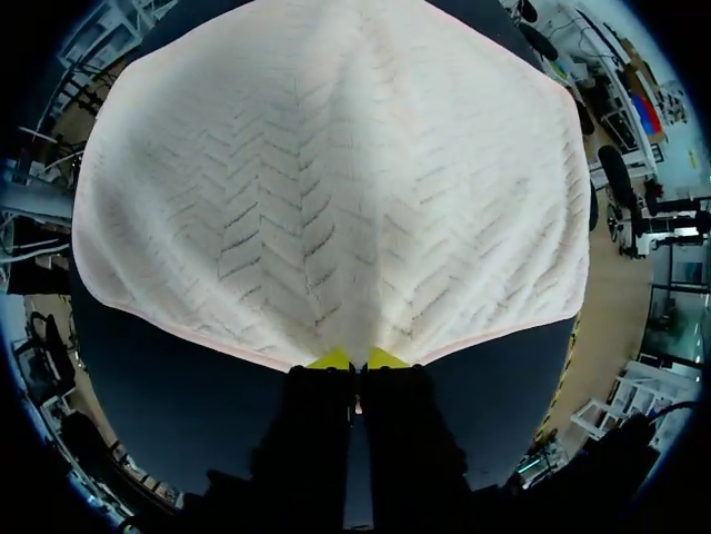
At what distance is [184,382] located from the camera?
15.4cm

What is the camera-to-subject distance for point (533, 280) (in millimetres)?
172

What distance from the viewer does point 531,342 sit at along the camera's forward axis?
0.622 feet

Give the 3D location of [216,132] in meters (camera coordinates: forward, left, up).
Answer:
(0.136, 0.113, 0.103)

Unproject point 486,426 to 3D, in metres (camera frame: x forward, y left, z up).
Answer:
(0.190, -0.142, -0.183)

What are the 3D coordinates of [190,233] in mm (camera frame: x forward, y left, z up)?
(136, 123, 23)

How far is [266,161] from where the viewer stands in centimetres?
14.0

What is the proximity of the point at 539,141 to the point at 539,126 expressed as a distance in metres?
0.03

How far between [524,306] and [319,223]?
7.33 inches

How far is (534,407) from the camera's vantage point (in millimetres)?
199

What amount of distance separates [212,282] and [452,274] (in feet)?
0.55

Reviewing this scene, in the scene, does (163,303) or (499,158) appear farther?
(499,158)

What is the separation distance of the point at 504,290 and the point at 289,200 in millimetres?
179

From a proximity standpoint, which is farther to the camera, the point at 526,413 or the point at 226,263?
the point at 526,413

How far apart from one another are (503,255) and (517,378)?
0.14 m

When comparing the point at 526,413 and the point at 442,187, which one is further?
the point at 526,413

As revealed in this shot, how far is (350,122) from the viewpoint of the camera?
142 millimetres

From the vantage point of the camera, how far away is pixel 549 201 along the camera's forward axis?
0.17m

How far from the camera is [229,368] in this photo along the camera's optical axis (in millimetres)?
160

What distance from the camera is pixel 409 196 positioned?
15.2 cm

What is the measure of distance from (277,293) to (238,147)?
0.11 m
